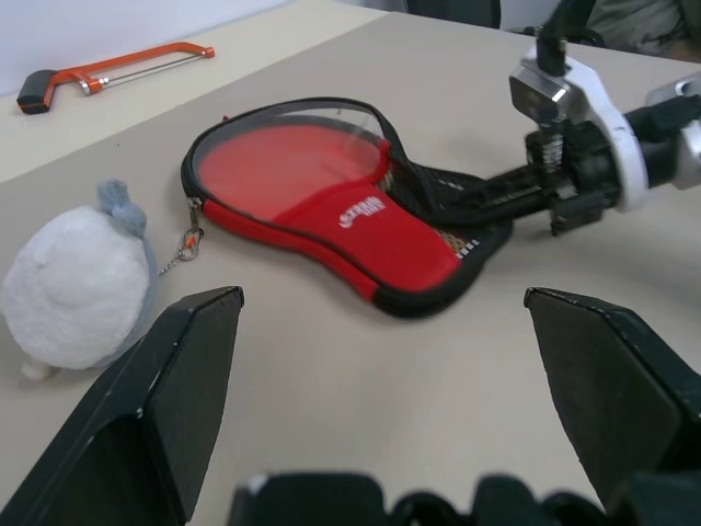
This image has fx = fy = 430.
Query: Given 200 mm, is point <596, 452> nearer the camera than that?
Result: yes
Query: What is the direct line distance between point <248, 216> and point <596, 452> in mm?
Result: 266 mm
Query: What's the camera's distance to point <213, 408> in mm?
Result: 80 mm
